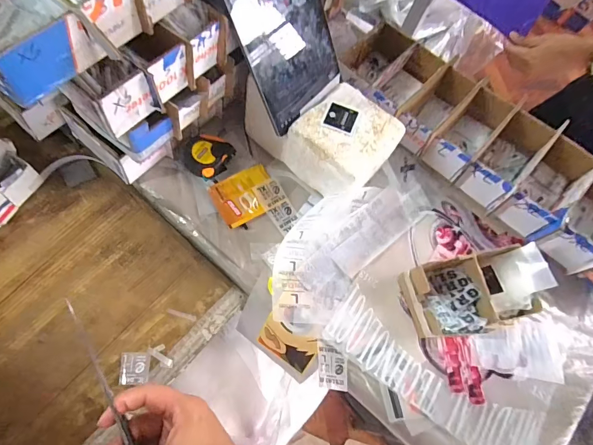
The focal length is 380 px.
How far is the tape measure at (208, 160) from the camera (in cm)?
65.8
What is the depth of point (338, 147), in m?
0.581
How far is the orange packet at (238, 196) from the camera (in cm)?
64.9
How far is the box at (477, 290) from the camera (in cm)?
57.7
